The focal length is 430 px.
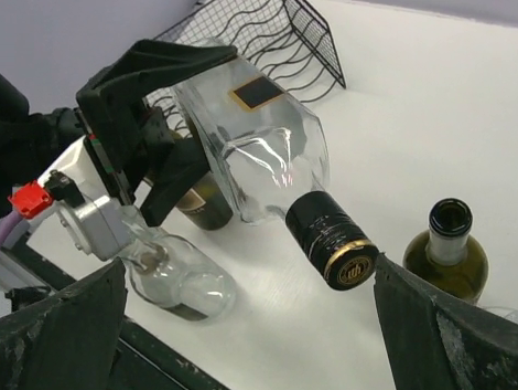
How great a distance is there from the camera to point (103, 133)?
293 mm

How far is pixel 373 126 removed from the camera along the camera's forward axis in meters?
0.69

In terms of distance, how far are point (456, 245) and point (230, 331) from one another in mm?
392

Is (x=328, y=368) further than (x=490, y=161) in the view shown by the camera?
No

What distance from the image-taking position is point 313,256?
0.20 metres

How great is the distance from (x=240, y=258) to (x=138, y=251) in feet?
0.71

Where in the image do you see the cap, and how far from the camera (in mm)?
(334, 240), 195 mm

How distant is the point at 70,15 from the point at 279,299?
0.65m

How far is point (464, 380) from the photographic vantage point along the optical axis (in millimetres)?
80

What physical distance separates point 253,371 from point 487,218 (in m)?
0.38

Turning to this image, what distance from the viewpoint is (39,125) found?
13.21 inches

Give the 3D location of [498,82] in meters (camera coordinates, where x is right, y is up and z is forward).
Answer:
(0.369, 0.172, 0.660)

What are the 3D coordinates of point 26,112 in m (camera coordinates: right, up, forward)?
(-0.176, 0.062, 0.329)

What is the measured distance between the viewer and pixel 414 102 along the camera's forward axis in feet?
2.27

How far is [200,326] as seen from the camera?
25.02 inches

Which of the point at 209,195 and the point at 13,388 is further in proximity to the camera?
the point at 209,195

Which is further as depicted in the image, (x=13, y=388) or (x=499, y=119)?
(x=499, y=119)

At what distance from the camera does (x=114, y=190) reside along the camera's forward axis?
1.049 ft
